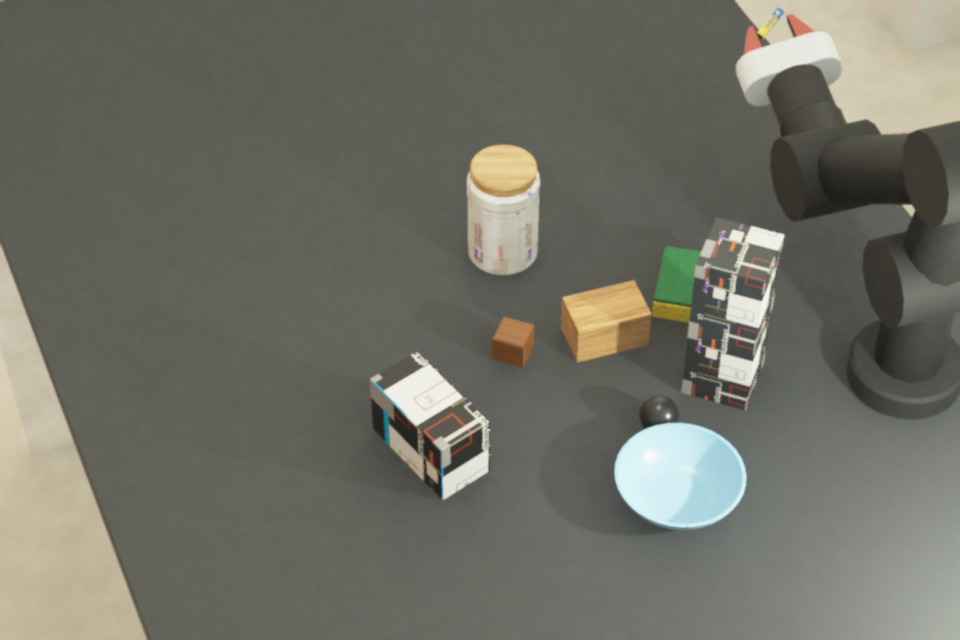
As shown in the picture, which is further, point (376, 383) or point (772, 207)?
point (772, 207)

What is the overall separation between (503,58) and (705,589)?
0.851 metres

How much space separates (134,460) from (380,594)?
1.049ft

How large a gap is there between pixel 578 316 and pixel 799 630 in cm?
43.4

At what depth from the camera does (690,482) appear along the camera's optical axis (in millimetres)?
2085

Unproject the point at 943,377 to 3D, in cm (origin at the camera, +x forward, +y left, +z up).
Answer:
(214.2, -50.3, -6.2)

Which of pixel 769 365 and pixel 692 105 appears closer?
pixel 769 365

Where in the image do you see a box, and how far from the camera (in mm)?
[430, 425], 2035 mm

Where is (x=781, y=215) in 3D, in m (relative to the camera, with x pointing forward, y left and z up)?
(2.360, -0.361, 0.125)

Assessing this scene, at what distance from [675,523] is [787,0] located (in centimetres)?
226.4

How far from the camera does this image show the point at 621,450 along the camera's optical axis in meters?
2.070

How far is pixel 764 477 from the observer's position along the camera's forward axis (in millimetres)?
2094

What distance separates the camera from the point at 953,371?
2.147 meters

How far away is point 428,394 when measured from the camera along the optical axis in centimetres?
206.3

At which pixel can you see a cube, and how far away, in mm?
(512, 342), 2175 mm

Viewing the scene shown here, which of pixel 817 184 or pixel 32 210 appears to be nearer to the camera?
pixel 817 184

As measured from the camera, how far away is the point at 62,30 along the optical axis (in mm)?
2596

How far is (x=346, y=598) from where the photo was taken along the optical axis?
199.2 centimetres

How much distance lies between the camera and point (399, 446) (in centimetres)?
210.1
